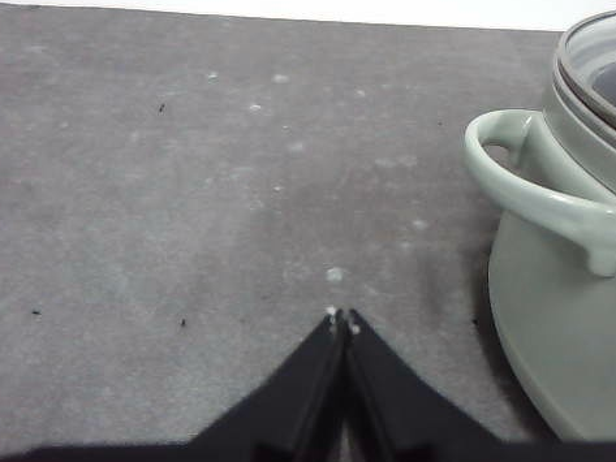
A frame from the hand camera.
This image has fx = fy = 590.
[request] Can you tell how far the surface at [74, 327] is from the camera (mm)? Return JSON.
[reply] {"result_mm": 297}
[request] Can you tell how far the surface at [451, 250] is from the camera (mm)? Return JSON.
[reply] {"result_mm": 350}
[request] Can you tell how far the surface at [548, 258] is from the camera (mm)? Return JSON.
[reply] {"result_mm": 209}
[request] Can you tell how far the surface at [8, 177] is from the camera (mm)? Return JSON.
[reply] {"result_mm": 408}
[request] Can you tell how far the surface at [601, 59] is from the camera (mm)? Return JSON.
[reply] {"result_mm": 257}
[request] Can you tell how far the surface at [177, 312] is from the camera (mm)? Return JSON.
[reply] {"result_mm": 305}
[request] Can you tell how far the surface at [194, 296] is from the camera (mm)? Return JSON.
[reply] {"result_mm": 315}
